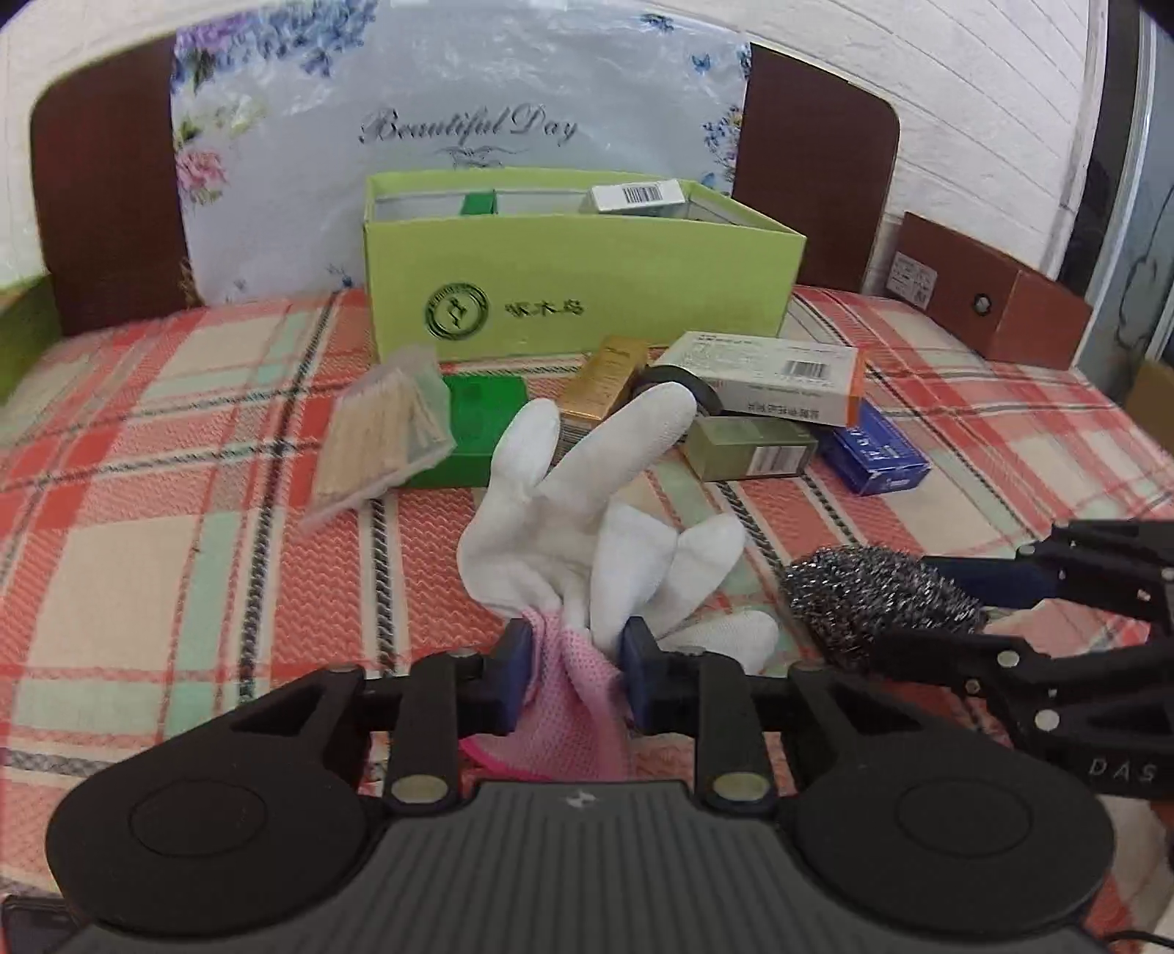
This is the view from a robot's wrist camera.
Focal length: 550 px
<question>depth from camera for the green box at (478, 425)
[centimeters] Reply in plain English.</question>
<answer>The distance between the lens and the green box at (478, 425) is 23.3 cm.</answer>
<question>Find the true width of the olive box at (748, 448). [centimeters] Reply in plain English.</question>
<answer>Edge to edge, the olive box at (748, 448) spans 3.0 cm.</answer>
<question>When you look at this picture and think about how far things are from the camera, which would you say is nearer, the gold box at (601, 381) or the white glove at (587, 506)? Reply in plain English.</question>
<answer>Between the gold box at (601, 381) and the white glove at (587, 506), the one that comes first in depth is the white glove.</answer>
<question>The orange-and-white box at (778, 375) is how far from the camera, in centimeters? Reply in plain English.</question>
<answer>Relative to the camera, the orange-and-white box at (778, 375) sits at a depth of 26.0 cm.</answer>
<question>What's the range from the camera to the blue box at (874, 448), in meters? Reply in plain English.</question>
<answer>Relative to the camera, the blue box at (874, 448) sits at a depth of 0.263 m.</answer>
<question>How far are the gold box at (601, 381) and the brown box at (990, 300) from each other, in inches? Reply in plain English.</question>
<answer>The distance of the gold box at (601, 381) from the brown box at (990, 300) is about 19.0 in.</answer>
